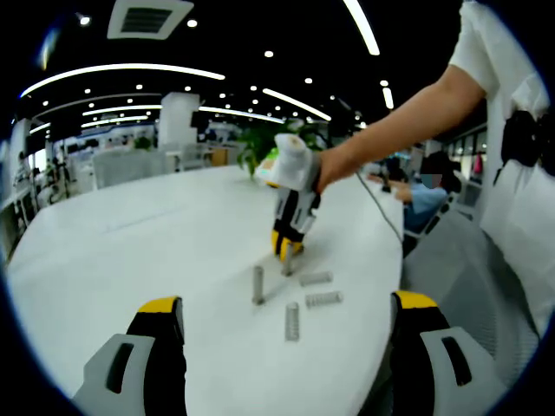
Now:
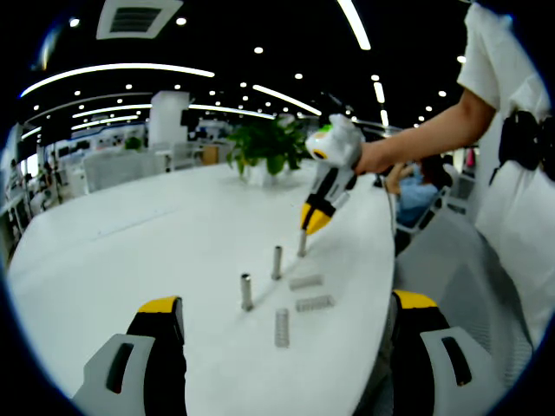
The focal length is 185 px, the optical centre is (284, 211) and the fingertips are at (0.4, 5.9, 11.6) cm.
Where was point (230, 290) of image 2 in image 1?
[239, 285]
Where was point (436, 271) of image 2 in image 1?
[442, 271]
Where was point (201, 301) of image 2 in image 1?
[209, 296]
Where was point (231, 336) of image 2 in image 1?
[240, 329]
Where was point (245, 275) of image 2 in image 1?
[258, 268]
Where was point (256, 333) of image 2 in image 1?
[266, 327]
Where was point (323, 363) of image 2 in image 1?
[332, 358]
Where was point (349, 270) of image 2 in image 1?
[358, 269]
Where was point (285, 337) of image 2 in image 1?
[296, 332]
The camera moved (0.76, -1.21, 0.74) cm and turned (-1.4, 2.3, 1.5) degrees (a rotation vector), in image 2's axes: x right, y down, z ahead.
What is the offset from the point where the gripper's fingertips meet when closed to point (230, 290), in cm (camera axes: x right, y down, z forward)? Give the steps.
Same point in image 1: (239, 285)
Lens distortion: small
With the camera's turn undone = (239, 285) rotated by (1.4, -2.3, -1.5) degrees = (233, 282)
Disparity in y = 282 - 290 = -8 px, too small to triangulate
Depth: about 24.5 cm
Right of the camera: about -7.9 cm
Down from the camera: about 11.6 cm
From the fingertips = (right, down, depth) - fingertips = (-7.9, 11.6, 24.5) - (0.4, 5.9, 11.6) = (-8.3, 5.7, 12.9) cm
Between the fingers? no
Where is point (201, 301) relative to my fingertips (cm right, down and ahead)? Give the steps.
Same point in image 1: (209, 296)
Lens distortion: too large to triangulate
Depth: about 21.6 cm
Right of the camera: about -11.4 cm
Down from the camera: about 12.4 cm
From the fingertips = (right, down, depth) - fingertips = (-11.4, 12.4, 21.6) - (0.4, 5.9, 11.6) = (-11.8, 6.5, 10.0) cm
Between the fingers? no
